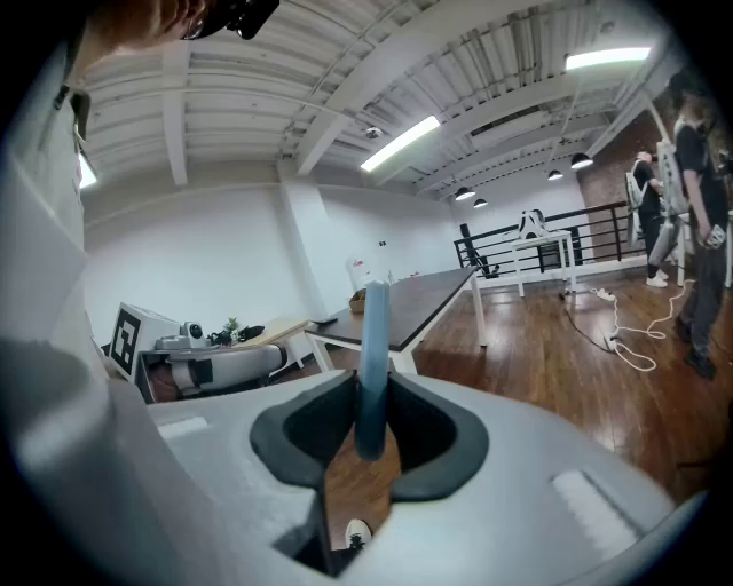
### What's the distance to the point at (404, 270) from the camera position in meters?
3.97

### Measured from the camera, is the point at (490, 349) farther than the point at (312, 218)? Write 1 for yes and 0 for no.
0

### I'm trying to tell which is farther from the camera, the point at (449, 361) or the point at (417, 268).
point at (417, 268)

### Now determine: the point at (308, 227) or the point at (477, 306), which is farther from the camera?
point at (308, 227)

